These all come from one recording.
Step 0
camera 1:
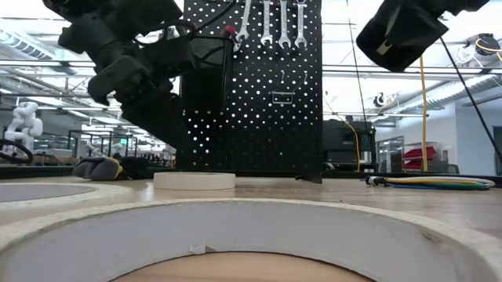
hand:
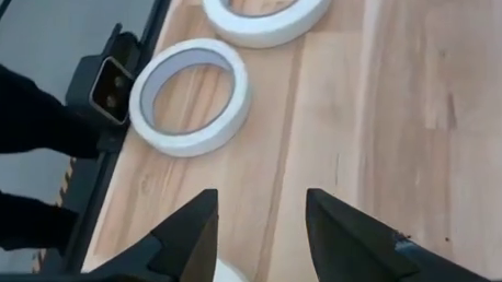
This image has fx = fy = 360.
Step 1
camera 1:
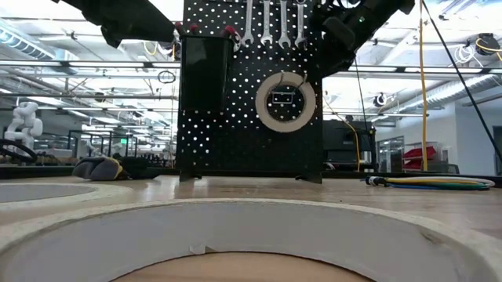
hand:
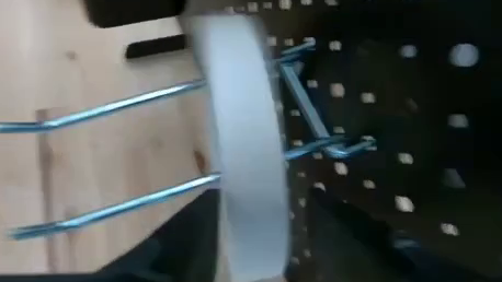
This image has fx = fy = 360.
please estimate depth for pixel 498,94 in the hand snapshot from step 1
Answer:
approx. 9.0cm
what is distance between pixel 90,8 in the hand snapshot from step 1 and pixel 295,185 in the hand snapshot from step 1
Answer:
approx. 15.4cm
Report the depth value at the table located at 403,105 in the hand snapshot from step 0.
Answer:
approx. 25.0cm
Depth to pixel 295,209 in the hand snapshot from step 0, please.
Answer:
approx. 23.9cm
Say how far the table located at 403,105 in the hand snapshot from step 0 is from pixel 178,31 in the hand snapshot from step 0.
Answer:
approx. 21.0cm
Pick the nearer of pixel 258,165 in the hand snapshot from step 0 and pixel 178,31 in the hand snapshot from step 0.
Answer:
pixel 258,165 in the hand snapshot from step 0
